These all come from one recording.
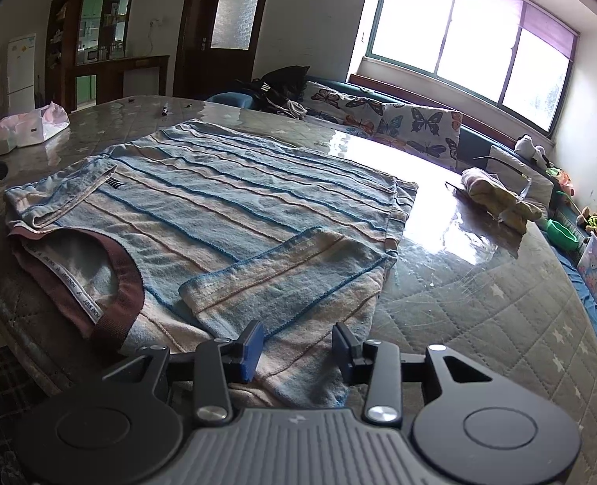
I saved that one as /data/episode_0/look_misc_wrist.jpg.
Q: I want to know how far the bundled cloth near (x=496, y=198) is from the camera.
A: The camera is 0.430 m from the bundled cloth near (x=496, y=198).
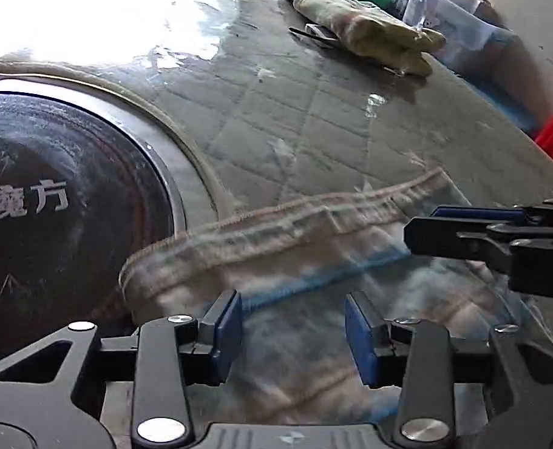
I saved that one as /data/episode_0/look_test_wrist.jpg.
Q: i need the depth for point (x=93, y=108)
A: The camera is 0.291 m from point (x=93, y=108).
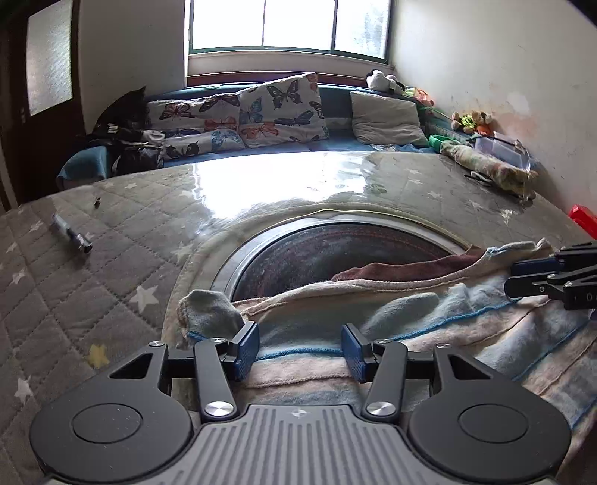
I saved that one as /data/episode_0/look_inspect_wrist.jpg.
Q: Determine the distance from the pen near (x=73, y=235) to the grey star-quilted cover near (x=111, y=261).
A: Around 0.084 m, point to point.
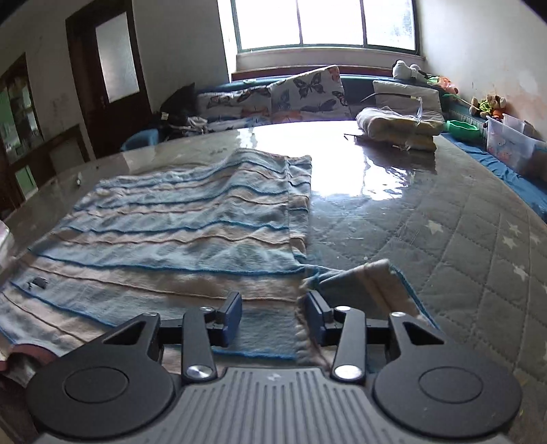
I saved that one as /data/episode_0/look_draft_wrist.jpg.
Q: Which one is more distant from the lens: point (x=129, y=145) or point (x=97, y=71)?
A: Looks like point (x=97, y=71).
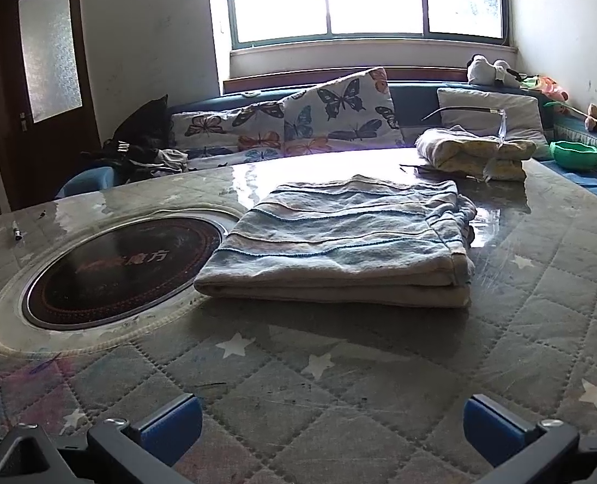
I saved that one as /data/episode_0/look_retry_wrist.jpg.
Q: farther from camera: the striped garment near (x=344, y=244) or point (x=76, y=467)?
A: It would be the striped garment near (x=344, y=244).
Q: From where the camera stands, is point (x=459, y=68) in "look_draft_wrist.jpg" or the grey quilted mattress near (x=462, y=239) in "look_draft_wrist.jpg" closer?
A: Closer: the grey quilted mattress near (x=462, y=239) in "look_draft_wrist.jpg"
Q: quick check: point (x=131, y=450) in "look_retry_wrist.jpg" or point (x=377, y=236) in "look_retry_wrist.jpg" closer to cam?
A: Point (x=131, y=450) in "look_retry_wrist.jpg" sits closer.
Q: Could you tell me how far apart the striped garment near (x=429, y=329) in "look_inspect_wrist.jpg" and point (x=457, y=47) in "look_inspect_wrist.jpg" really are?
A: Close to 2.640 m.
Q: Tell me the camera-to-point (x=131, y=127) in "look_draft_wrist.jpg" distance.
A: Point (x=131, y=127) in "look_draft_wrist.jpg" sits about 2.210 m away.
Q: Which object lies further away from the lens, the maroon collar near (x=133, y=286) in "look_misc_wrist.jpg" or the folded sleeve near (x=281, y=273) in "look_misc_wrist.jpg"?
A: The more distant is the folded sleeve.
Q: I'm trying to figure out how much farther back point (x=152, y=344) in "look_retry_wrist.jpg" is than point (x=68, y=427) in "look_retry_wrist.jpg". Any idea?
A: The gap is 0.068 m.
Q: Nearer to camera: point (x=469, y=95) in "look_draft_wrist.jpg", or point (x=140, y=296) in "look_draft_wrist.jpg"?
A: Point (x=140, y=296) in "look_draft_wrist.jpg" is in front.
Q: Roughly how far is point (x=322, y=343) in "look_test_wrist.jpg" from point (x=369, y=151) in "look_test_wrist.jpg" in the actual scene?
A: Looks like 0.218 m.
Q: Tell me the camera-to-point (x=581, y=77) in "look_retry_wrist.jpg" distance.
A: I'd estimate 1.852 m.
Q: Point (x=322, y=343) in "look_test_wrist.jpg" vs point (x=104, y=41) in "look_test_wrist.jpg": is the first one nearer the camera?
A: Yes.
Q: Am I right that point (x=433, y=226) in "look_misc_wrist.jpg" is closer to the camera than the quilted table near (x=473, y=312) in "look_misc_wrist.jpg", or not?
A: No.
